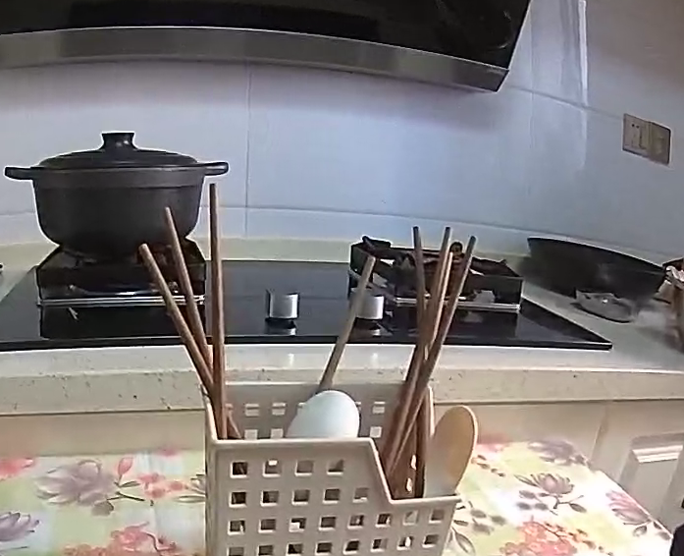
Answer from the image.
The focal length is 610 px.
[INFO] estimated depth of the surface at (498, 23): 1.038 m
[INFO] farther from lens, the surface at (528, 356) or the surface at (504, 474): the surface at (528, 356)
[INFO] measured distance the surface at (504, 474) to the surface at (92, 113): 0.887 m
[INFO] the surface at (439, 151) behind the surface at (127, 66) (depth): 0.216 m
